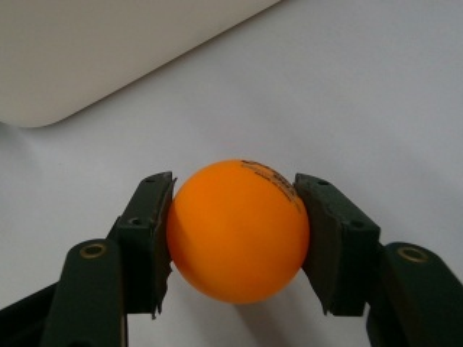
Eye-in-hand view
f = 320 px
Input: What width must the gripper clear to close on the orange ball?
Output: 3.2 cm.
